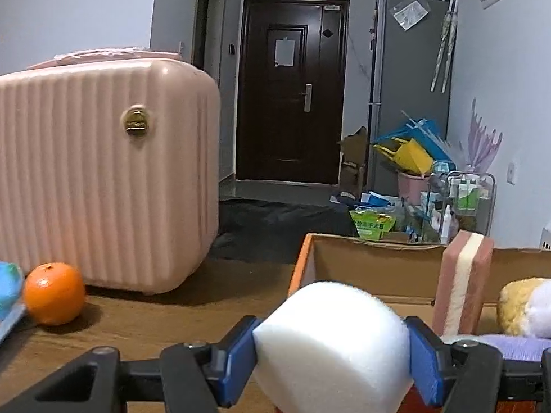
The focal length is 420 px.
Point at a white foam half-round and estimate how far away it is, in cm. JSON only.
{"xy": [330, 359], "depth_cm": 12.2}
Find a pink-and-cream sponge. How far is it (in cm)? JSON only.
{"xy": [462, 291], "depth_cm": 30.6}
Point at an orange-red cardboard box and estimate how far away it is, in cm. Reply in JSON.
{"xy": [305, 258], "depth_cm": 36.0}
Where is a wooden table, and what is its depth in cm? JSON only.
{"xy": [156, 320], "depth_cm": 37.3}
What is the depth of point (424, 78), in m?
2.875
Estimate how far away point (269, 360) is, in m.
0.132
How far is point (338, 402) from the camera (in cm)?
12.6
